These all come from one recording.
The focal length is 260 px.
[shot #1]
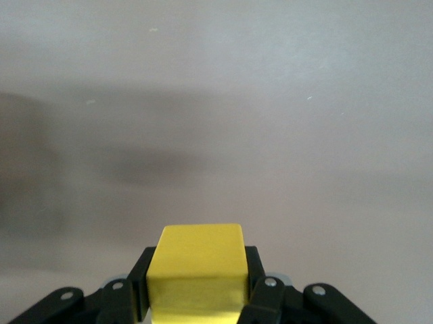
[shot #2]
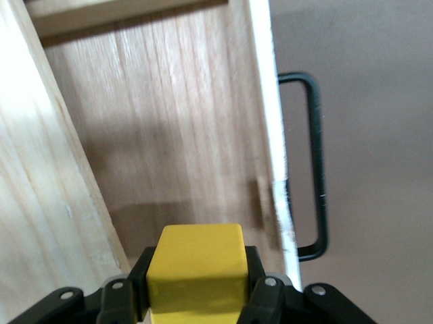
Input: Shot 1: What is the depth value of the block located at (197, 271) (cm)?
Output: 13.7
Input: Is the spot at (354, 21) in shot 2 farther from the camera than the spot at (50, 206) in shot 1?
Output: No.
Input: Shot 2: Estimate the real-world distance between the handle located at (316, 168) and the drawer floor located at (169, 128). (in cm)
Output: 12.8
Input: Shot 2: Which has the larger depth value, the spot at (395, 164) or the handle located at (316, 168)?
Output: spot at (395, 164)
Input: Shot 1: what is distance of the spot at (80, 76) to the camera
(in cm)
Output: 40.5
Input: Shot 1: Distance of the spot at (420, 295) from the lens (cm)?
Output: 51.1
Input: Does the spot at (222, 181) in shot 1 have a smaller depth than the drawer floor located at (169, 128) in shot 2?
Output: No.
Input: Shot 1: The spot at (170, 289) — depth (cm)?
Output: 13.6
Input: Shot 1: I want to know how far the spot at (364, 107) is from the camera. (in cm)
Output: 40.0
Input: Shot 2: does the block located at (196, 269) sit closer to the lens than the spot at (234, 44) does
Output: Yes.
